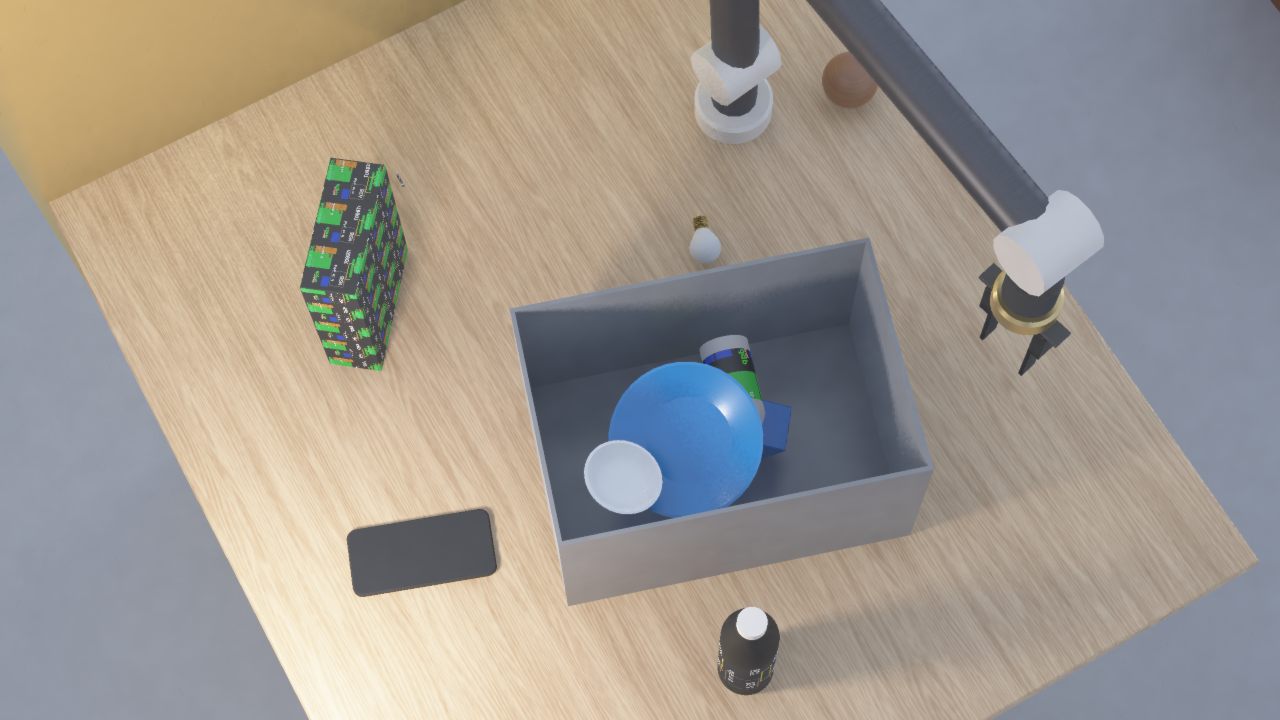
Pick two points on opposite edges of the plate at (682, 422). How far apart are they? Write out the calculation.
True span: about 15.8 cm
Endpoints: (652, 370), (729, 504)
Apparent span = sqrt((729 - 652)^2 + (504 - 370)^2) = 155 px
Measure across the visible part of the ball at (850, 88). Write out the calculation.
True span: about 6.4 cm
Endpoints: (828, 62), (863, 104)
Apparent span = sqrt((863 - 828)^2 + (104 - 62)^2) = 55 px
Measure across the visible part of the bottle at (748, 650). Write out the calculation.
True span: about 5.8 cm
Endpoints: (719, 648), (776, 653)
Apparent span = sqrt((776 - 719)^2 + (653 - 648)^2) = 57 px
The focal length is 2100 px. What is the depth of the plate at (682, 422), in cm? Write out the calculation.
Depth = focal length * true span / apparent span = 2100 * 15.8 / 155 = 214.1 cm
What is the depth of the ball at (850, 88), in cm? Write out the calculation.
Depth = focal length * true span / apparent span = 2100 * 6.4 / 55 = 244.4 cm
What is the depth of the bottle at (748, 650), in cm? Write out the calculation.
Depth = focal length * true span / apparent span = 2100 * 5.8 / 57 = 213.7 cm
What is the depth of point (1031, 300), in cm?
204.4
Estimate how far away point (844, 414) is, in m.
2.337
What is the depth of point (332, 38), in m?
2.466
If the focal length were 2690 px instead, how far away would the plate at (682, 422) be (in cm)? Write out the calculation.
Depth = focal length * true span / apparent span = 2690 * 15.8 / 155 = 274.2 cm
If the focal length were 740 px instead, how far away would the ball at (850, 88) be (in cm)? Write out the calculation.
Depth = focal length * true span / apparent span = 740 * 6.4 / 55 = 86.1 cm
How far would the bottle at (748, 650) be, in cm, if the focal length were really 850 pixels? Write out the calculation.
Depth = focal length * true span / apparent span = 850 * 5.8 / 57 = 86.5 cm
